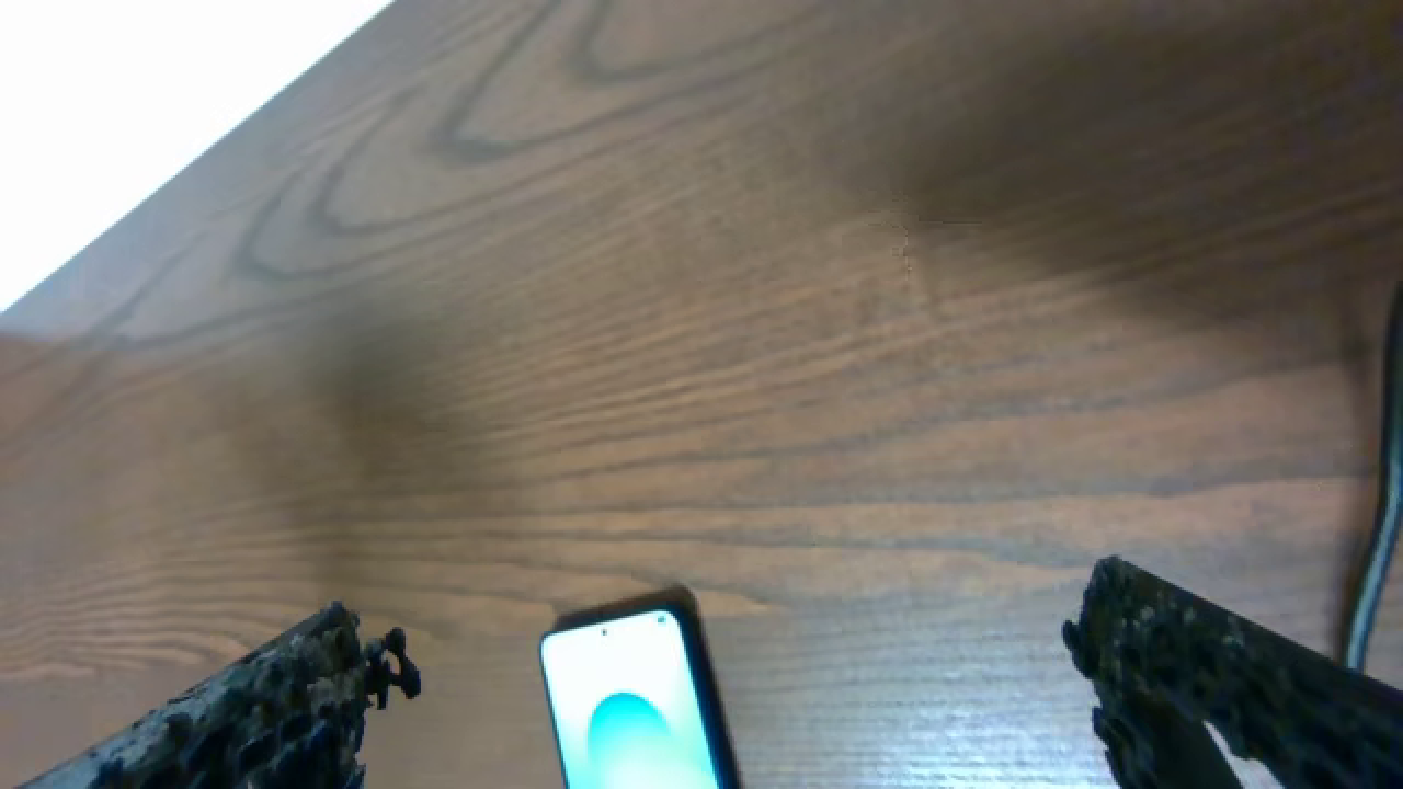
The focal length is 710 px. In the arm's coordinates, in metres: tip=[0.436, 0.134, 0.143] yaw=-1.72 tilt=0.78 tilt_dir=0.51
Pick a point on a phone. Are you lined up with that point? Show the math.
Phone: pixel (625, 667)
Where the gripper would land if it went straight down: (944, 570)
Gap right in the picture ≈ -0.119 m
Gap up in the picture ≈ -0.042 m
Picture right, in the arm's axes = (cos(yaw), sin(yaw)) = (cos(-1.72), sin(-1.72)) = (-0.149, -0.989)
Picture up, in the arm's axes = (-sin(yaw), cos(yaw)) = (0.989, -0.149)
Move = gap right × picture right + gap up × picture up = -0.119 × (-0.149, -0.989) + (-0.042) × (0.989, -0.149) = (-0.024, 0.124) m
Target = tip + move = (0.436, 0.134) + (-0.024, 0.124) = (0.412, 0.258) m
Length of the move = √((-0.024)² + 0.124²) = 0.126 m
Lined up (within 0.02 m)? 0.126 ≥ 0.02, so no
